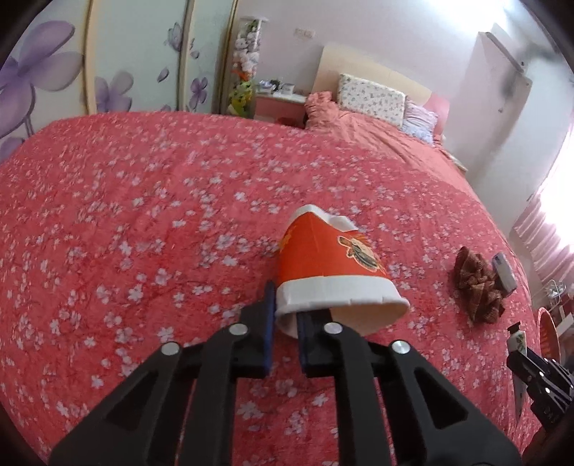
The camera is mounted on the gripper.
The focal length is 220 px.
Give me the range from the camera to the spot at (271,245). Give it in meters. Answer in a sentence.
Judging by eye, the spot at (271,245) is 0.173 m from the camera.
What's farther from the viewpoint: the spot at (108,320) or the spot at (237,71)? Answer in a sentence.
Of the spot at (108,320) and the spot at (237,71), the more remote from the camera is the spot at (237,71).
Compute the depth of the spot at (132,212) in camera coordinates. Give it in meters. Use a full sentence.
The camera's distance to the spot at (132,212) comes out to 0.161 m.
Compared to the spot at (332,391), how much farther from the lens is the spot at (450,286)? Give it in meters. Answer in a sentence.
Along the depth axis, the spot at (450,286) lies beyond the spot at (332,391) by 0.078 m.
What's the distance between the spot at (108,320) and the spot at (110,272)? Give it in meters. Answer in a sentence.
The 3D distance between the spot at (108,320) and the spot at (110,272) comes to 0.037 m.
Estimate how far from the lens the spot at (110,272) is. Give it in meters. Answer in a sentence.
Judging by eye, the spot at (110,272) is 0.121 m from the camera.
